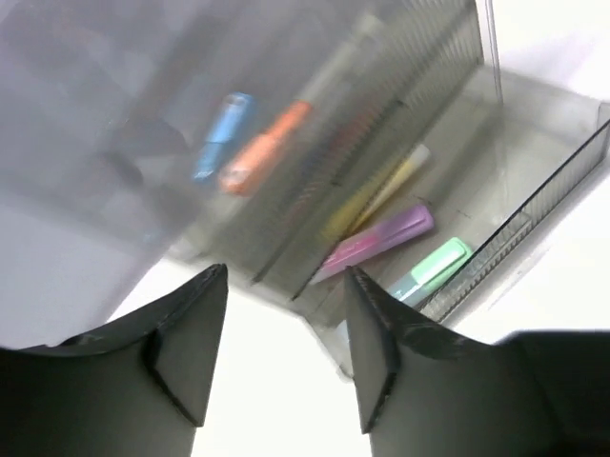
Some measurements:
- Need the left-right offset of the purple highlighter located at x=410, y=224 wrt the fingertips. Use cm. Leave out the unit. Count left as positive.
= -9.5
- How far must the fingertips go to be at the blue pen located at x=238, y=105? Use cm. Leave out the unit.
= 20.3
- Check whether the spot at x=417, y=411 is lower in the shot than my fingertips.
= yes
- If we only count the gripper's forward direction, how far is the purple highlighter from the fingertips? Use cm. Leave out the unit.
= 11.5
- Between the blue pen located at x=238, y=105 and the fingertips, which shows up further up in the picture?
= the blue pen located at x=238, y=105
